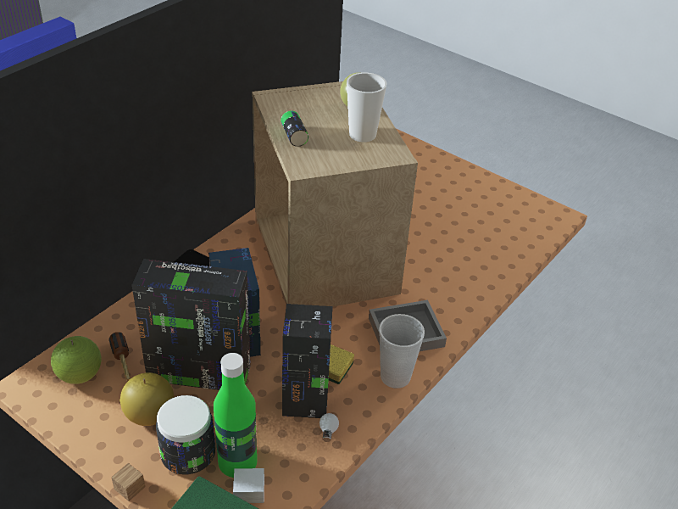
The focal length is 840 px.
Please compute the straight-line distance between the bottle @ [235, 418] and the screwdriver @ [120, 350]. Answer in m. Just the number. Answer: 0.34
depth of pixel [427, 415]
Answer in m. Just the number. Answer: 2.23
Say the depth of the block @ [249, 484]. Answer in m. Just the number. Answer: 1.24
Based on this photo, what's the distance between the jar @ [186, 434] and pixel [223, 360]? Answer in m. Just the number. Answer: 0.15
